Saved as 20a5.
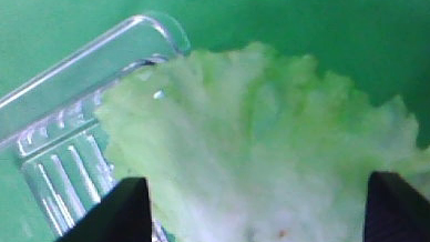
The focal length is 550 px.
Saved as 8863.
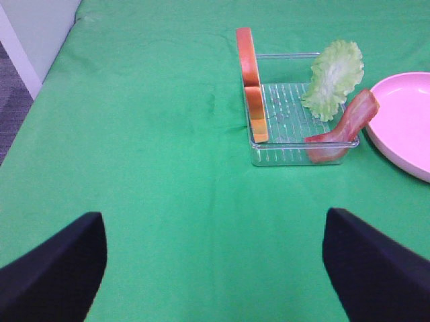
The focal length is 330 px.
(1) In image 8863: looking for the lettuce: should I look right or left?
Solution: right
